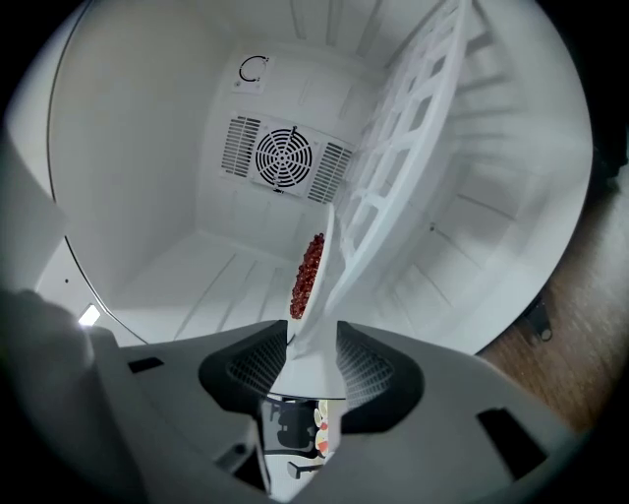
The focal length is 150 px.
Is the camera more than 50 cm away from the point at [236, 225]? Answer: no
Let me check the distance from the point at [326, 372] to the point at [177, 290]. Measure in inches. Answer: Approximately 8.6 in.
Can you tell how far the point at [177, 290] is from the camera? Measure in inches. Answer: About 5.9 in from the camera.
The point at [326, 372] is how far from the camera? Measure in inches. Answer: 6.1 in or so.
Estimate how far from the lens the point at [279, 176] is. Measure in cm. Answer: I'd say 20.4 cm.
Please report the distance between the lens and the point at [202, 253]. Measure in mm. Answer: Approximately 217 mm.
